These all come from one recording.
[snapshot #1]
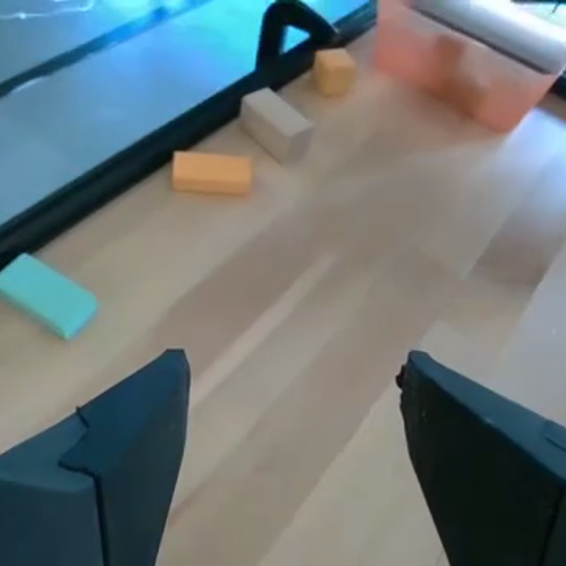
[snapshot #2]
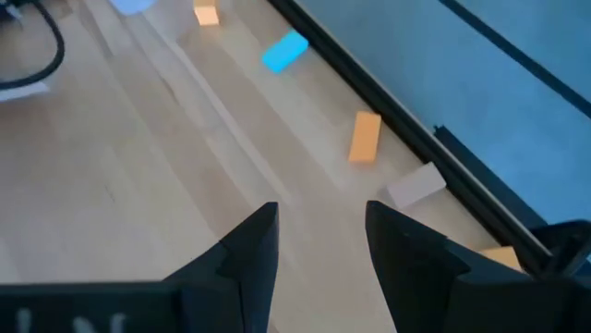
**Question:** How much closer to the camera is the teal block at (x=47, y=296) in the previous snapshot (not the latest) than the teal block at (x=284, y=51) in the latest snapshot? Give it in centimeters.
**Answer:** 8.1

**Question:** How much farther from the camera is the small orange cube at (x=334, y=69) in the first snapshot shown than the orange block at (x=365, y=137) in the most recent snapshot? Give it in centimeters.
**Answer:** 12.8

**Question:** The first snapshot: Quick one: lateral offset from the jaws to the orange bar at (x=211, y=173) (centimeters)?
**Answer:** left by 4.0

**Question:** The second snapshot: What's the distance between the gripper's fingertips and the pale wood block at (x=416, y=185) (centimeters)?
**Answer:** 24.2

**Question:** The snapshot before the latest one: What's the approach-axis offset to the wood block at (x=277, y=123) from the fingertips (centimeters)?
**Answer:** 35.1

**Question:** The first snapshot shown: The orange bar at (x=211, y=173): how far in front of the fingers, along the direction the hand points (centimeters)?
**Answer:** 31.3

